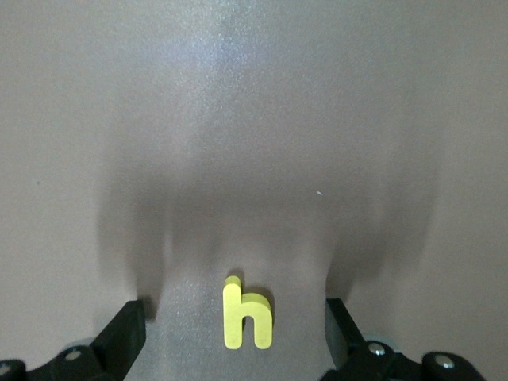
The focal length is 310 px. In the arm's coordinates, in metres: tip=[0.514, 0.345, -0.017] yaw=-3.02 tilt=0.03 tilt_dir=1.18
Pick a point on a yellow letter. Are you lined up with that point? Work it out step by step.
Yellow letter: at (240, 305)
Where the gripper would land: (235, 303)
Offset right in the image ≈ 0.004 m
Offset up in the image ≈ 0.010 m
Image right, in the arm's axes = (cos(yaw), sin(yaw)) = (cos(-3.02), sin(-3.02)) = (-0.993, -0.121)
Image up, in the arm's axes = (-sin(yaw), cos(yaw)) = (0.121, -0.993)
Move = offset right * image right + offset up * image up = 0.004 * (-0.993, -0.121) + 0.010 * (0.121, -0.993) = (-0.003, -0.010) m
New position = tip + move = (0.514, 0.345) + (-0.003, -0.010) = (0.511, 0.335) m
Length of the move = sqrt((-0.003)^2 + (-0.010)^2) = 0.010 m
Lined up (within 0.02 m)? 0.010 < 0.02, so yes
